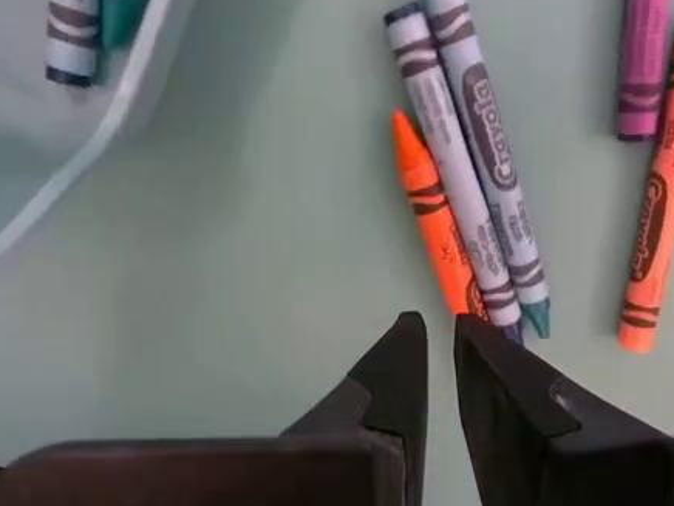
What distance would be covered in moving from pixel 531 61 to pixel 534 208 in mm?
38

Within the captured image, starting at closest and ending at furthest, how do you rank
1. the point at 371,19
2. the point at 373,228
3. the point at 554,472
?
the point at 554,472 < the point at 371,19 < the point at 373,228

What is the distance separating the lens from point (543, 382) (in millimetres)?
69

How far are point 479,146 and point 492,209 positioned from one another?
0.02m

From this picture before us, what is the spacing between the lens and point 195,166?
0.12 meters

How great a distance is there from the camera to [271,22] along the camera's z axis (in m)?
0.11

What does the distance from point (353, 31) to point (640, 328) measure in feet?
0.39

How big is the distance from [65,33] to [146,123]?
0.87 inches

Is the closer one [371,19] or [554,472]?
[554,472]

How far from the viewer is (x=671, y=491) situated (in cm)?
3.4

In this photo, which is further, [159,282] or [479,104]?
[159,282]

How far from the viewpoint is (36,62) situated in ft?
0.37

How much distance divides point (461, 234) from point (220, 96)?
0.07m

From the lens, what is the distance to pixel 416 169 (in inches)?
4.74

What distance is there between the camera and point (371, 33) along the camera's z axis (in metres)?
0.11

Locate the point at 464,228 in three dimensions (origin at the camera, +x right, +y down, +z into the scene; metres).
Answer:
(0.033, -0.006, 0.126)

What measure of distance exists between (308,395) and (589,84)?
11.5cm

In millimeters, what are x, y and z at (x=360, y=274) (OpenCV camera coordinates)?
(7, 6, 140)

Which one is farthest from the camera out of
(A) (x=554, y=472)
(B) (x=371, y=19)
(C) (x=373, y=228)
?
(C) (x=373, y=228)

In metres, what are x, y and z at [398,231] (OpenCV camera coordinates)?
(0.017, -0.006, 0.136)

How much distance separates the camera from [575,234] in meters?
0.13

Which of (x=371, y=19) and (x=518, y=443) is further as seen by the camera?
(x=371, y=19)

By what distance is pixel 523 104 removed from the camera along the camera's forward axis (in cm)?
11.9
